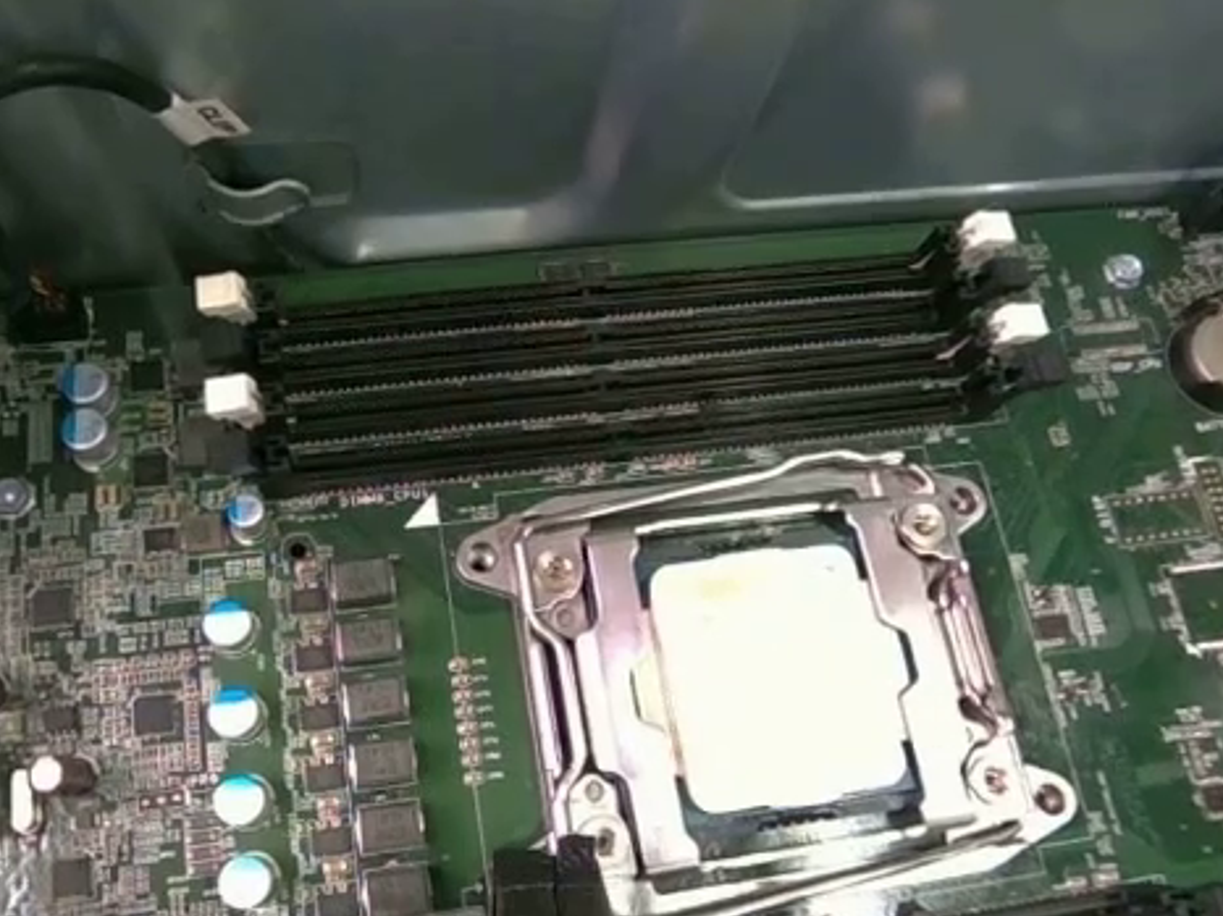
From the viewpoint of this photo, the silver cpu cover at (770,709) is 7.0 inches away.
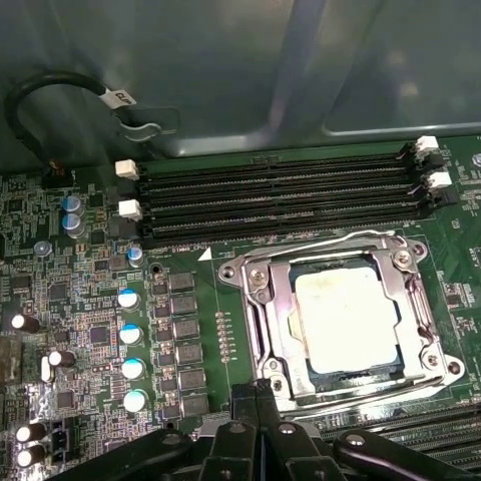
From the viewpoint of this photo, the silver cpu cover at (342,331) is 6.7 inches away.
